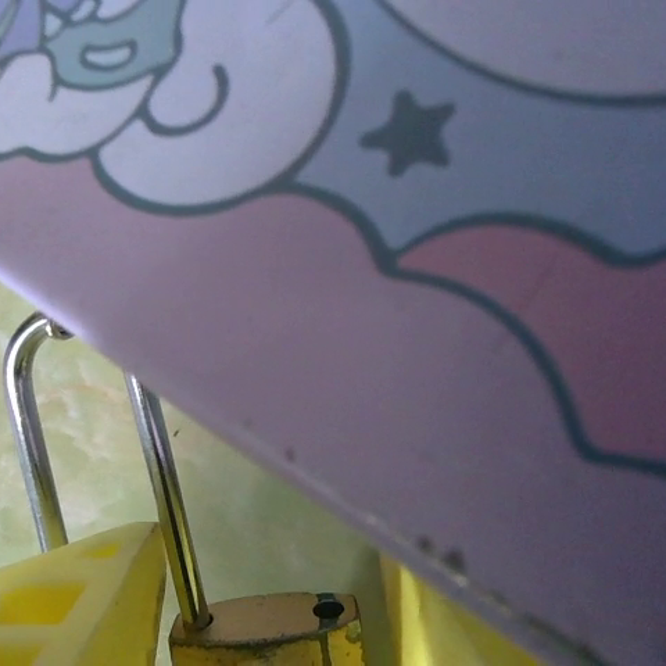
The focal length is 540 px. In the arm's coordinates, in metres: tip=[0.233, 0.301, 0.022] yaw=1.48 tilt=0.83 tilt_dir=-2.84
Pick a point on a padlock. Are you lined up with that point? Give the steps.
Padlock: pixel (260, 632)
Going straight down, the gripper lands at: (297, 542)
Gap right in the picture ≈ 0.001 m
Gap up in the picture ≈ -0.012 m
Picture right, in the arm's axes = (cos(yaw), sin(yaw)) = (cos(1.48), sin(1.48)) = (0.091, 0.996)
Picture up, in the arm's axes = (-sin(yaw), cos(yaw)) = (-0.996, 0.091)
Move = gap right × picture right + gap up × picture up = 0.001 × (0.091, 0.996) + (-0.012) × (-0.996, 0.091) = (0.012, 0.000) m
Goal = tip + move = (0.233, 0.301) + (0.012, 0.000) = (0.245, 0.301) m
Distance to move = √(0.012² + 0.000²) = 0.012 m
Lined up (within 0.02 m)? 0.012 < 0.02, so yes
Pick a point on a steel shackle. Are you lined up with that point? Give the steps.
Steel shackle: pixel (160, 472)
Going straight down, the gripper lands at: (297, 542)
Gap right in the picture ≈ -0.012 m
Gap up in the picture ≈ 0.011 m
Picture right, in the arm's axes = (cos(yaw), sin(yaw)) = (cos(1.48), sin(1.48)) = (0.091, 0.996)
Picture up, in the arm's axes = (-sin(yaw), cos(yaw)) = (-0.996, 0.091)
Move = gap right × picture right + gap up × picture up = -0.012 × (0.091, 0.996) + 0.011 × (-0.996, 0.091) = (-0.012, -0.011) m
Goal = tip + move = (0.233, 0.301) + (-0.012, -0.011) = (0.221, 0.290) m
Distance to move = √((-0.012)² + (-0.011)²) = 0.016 m
Lined up (within 0.02 m)? 0.016 < 0.02, so yes
